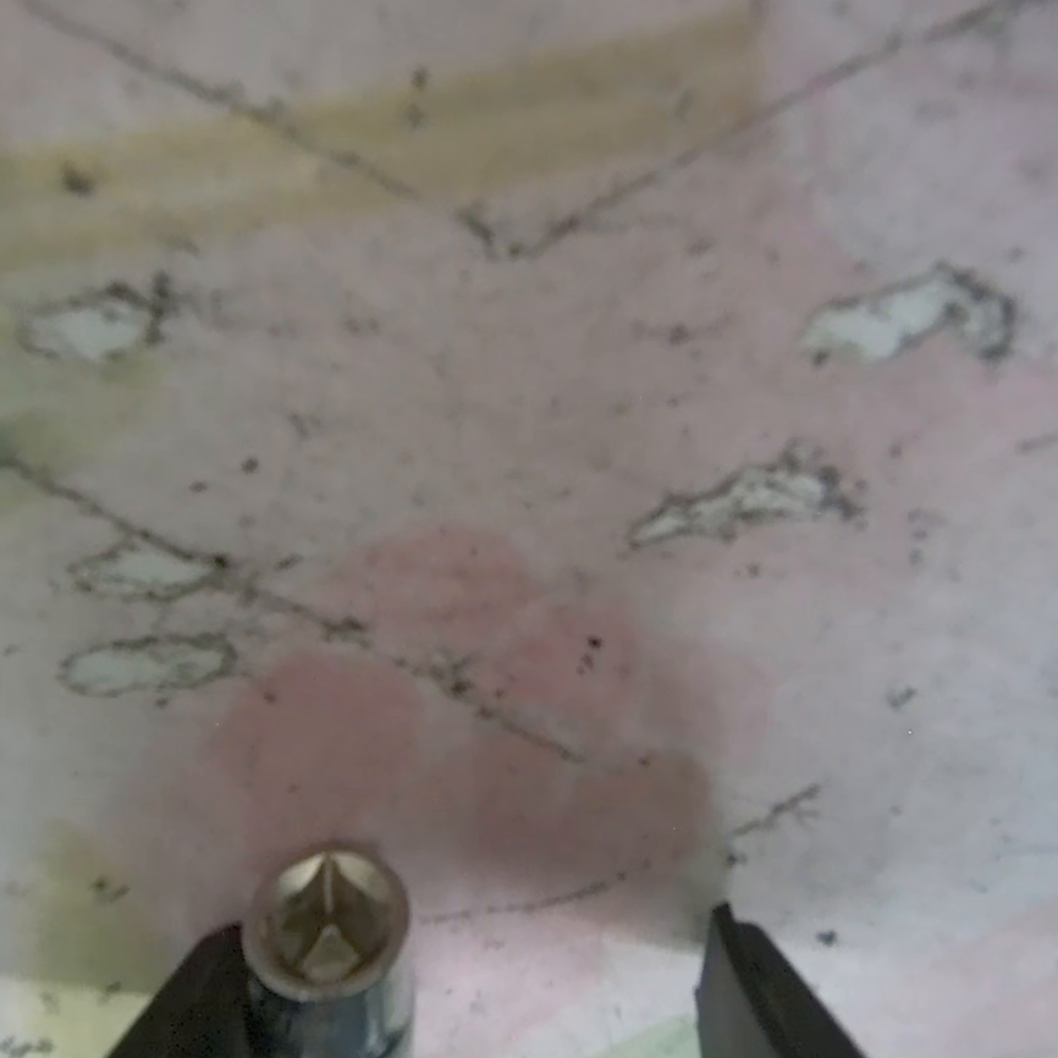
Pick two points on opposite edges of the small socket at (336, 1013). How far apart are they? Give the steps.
True span ≈ 1.7 cm
Opposite edges: (246, 1017), (411, 1010)
Span in pixels = √((411 − 246)² + (1017 − 1010)²) = 165 px
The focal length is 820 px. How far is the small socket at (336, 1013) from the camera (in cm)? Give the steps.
Distance = focal length × true span / span in pixels = 820 × 1.7 / 165 = 8.4 cm
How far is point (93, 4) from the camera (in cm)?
5.4
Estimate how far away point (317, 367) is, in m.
0.066
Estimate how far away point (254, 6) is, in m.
0.055
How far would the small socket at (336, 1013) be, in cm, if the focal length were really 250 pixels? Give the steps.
Distance = focal length × true span / span in pixels = 250 × 1.7 / 165 = 2.6 cm
